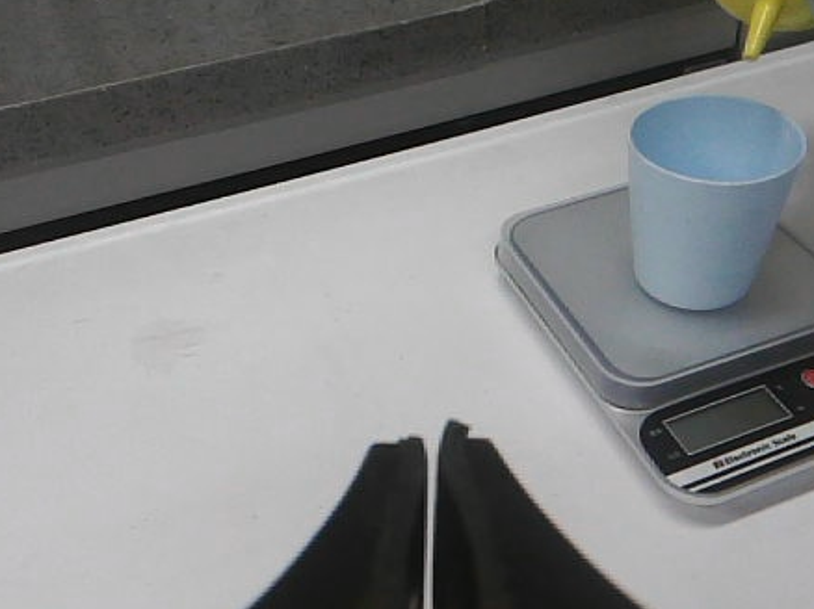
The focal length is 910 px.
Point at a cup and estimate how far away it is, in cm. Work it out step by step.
Position in the image: (714, 158)
Endpoints: (717, 97), (717, 307)
Apparent size = 307 - 97 = 210 px
Real size ~ 9.9 cm
Depth = focal length * real size / apparent size = 910 * 9.9 / 210 = 42.9 cm
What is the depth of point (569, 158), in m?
0.627
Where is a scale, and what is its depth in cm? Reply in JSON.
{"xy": [777, 394], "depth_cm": 42.4}
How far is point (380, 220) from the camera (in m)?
0.586
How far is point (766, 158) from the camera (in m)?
0.424
